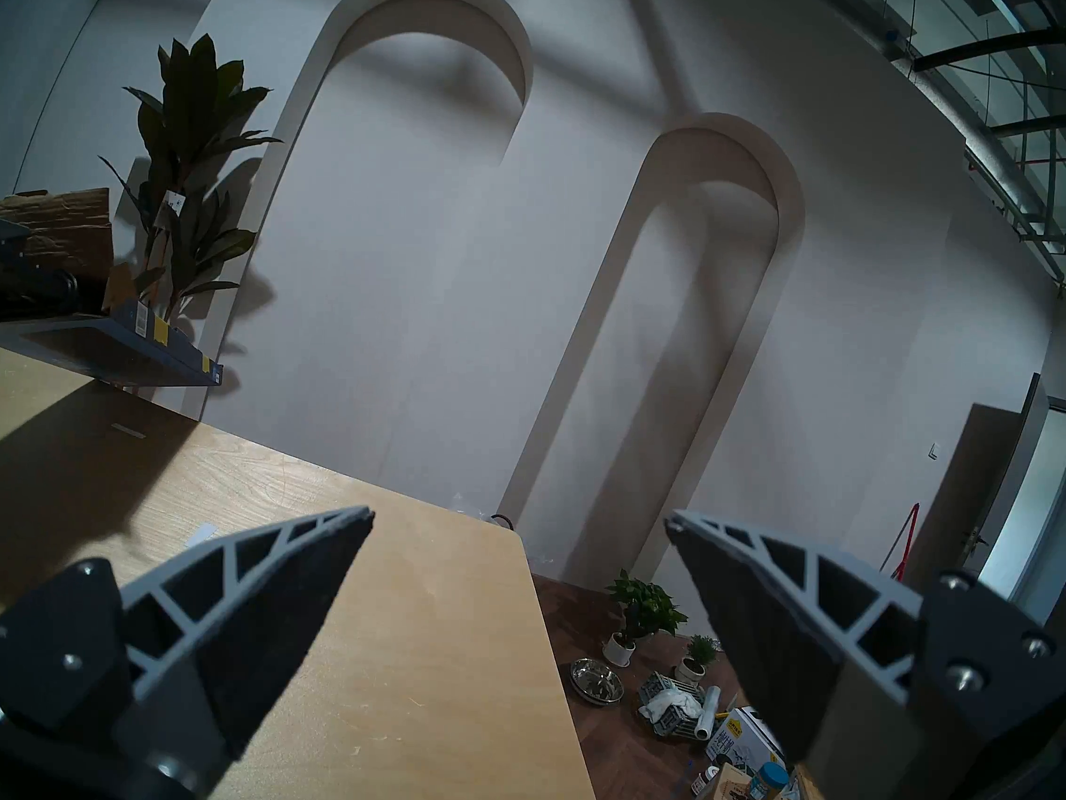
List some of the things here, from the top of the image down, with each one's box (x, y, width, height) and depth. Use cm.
1. green potted plant: [100, 35, 178, 286], 125.6 cm
2. tall dark green plant: [166, 190, 90, 129], 146.5 cm
3. green potted plant: [603, 569, 85, 98], 178.2 cm
4. green potted plant: [673, 634, 44, 51], 175.9 cm
5. round metal bowl: [570, 658, 54, 49], 168.7 cm
6. wire basket: [638, 672, 67, 69], 153.5 cm
7. white paper roll: [695, 686, 25, 54], 149.4 cm
8. cardboard box: [706, 707, 78, 69], 132.4 cm

